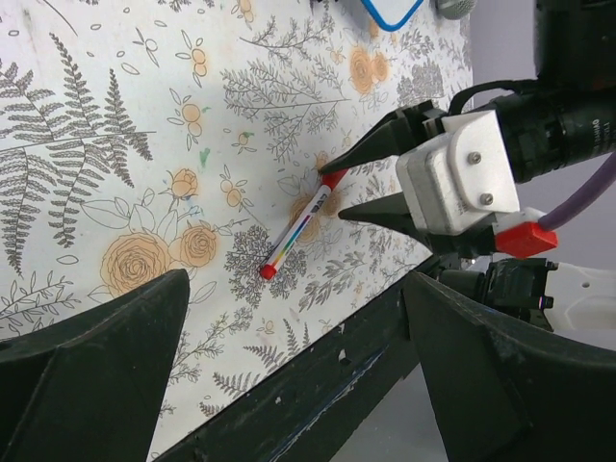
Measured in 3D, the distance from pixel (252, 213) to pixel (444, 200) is 6 inches.
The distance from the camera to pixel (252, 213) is 11 inches.
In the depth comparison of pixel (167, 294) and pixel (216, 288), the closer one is pixel (167, 294).
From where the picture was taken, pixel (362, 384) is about 16 inches away.
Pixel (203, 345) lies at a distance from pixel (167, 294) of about 5 inches.
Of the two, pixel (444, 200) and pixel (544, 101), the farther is pixel (544, 101).
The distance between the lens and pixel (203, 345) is 10 inches.
